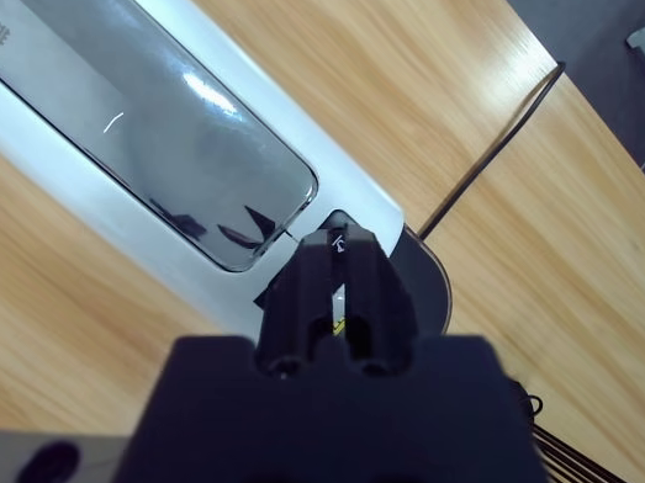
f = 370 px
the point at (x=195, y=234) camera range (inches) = 5.2
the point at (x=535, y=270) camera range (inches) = 16.1
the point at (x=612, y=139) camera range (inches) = 16.7
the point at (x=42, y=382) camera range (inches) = 12.4
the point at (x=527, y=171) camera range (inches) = 15.9
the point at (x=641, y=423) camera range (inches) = 17.4
